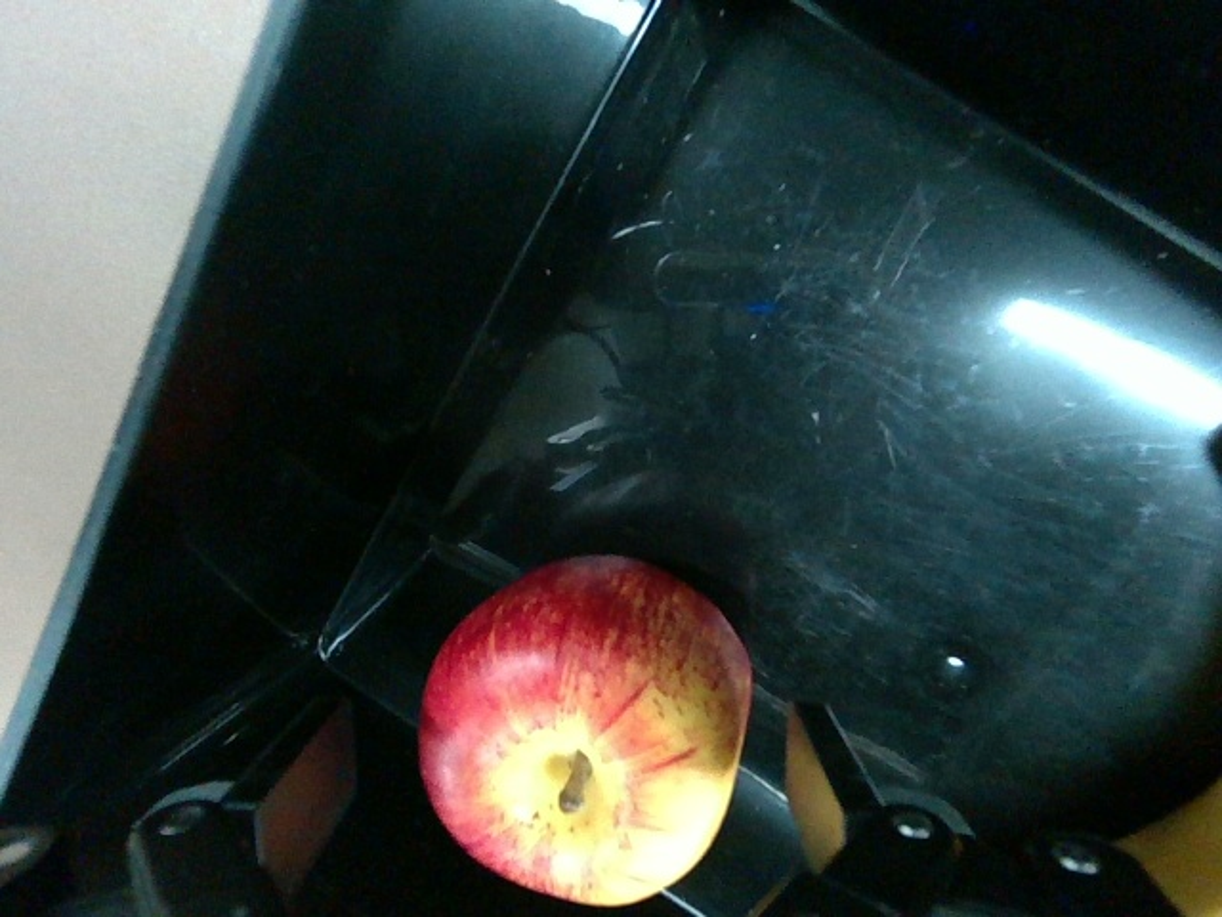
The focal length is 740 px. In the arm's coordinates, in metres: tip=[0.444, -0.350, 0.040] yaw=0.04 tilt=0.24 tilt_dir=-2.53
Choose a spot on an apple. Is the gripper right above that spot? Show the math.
Apple: pixel (583, 711)
Going straight down, the gripper lands at: (570, 746)
Gap right in the image ≈ 0.009 m
Gap up in the image ≈ 0.021 m
Image right, in the arm's axes = (cos(yaw), sin(yaw)) = (cos(0.04), sin(0.04)) = (0.999, 0.040)
Image up, in the arm's axes = (-sin(yaw), cos(yaw)) = (-0.040, 0.999)
Move = gap right × image right + gap up × image up = 0.009 × (0.999, 0.040) + 0.021 × (-0.040, 0.999) = (0.008, 0.021) m
New position = tip + move = (0.444, -0.350) + (0.008, 0.021) = (0.452, -0.329) m
Length of the move = √(0.008² + 0.021²) = 0.022 m
Lined up (within 0.02 m)? 0.022 ≥ 0.02, so no
